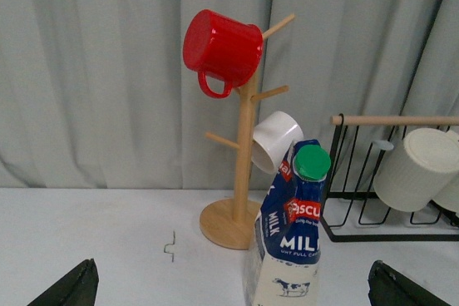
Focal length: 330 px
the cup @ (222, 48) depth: 35 centimetres
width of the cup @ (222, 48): 9 centimetres
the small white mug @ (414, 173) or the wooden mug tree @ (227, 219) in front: the small white mug
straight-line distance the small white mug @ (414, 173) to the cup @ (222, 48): 29 centimetres
